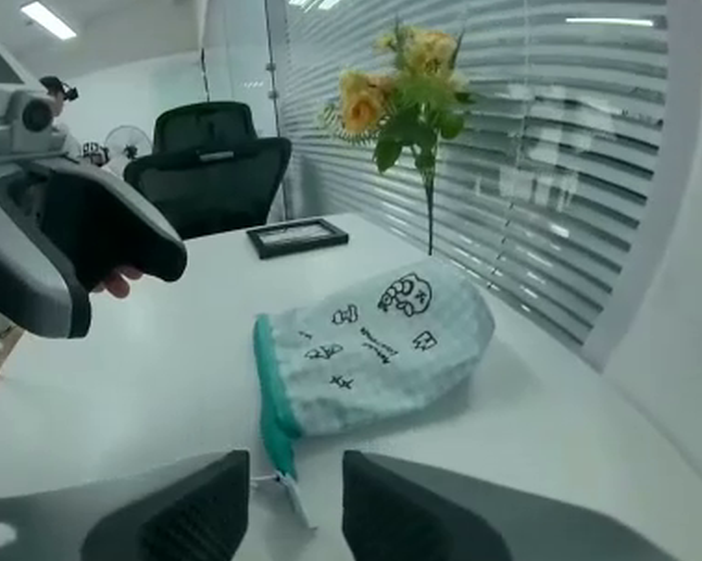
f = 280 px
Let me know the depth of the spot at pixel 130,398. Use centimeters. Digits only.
18
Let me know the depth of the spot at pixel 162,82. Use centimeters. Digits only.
359
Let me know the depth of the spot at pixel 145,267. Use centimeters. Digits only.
13
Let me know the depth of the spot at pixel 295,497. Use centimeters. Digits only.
13
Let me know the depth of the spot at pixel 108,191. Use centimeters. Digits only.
12
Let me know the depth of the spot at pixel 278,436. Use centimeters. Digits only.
16
